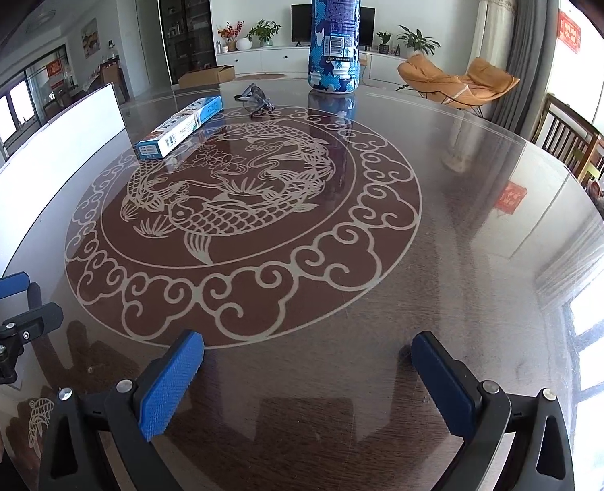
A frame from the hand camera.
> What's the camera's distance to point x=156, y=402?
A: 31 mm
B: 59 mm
B
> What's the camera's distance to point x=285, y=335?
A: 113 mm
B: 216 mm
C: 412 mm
A
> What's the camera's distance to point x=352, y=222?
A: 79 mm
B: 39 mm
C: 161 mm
C
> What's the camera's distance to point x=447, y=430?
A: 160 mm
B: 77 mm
B
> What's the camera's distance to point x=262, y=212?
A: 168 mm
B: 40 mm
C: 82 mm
A
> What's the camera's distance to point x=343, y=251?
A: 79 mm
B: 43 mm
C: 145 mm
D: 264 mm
C
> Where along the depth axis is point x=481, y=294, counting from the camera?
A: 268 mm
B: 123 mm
B
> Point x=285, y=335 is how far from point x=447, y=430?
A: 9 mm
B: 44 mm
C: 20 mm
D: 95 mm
D
